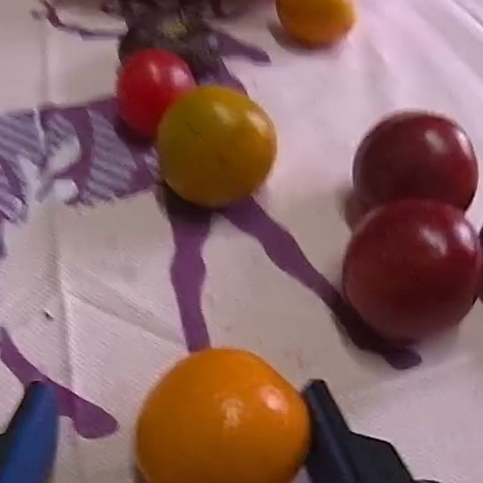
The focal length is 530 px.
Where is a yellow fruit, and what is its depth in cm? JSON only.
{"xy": [218, 143], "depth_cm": 14.8}
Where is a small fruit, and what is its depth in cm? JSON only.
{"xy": [223, 432], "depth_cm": 9.5}
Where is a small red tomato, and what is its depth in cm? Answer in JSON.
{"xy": [155, 77], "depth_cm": 17.4}
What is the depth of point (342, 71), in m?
0.221
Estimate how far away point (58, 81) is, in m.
0.211
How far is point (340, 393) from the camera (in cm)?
13.1
